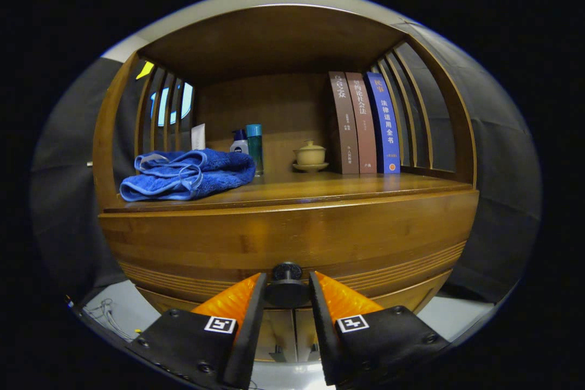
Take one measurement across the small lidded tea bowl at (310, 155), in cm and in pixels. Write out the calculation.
Physical size ≈ 6.8 cm
Opposite edges: (296, 156), (325, 156)
Size in the image = 325 − 296 = 29 px
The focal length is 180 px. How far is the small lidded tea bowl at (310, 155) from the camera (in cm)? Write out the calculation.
Depth = focal length × physical size ÷ size in the image = 180 × 6.8 ÷ 29 = 42.2 cm
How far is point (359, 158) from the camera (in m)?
0.324
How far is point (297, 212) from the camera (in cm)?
13.6
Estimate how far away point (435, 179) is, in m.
0.212
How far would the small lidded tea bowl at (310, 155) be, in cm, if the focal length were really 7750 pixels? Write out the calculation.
Depth = focal length × physical size ÷ size in the image = 7750 × 6.8 ÷ 29 = 1817.2 cm
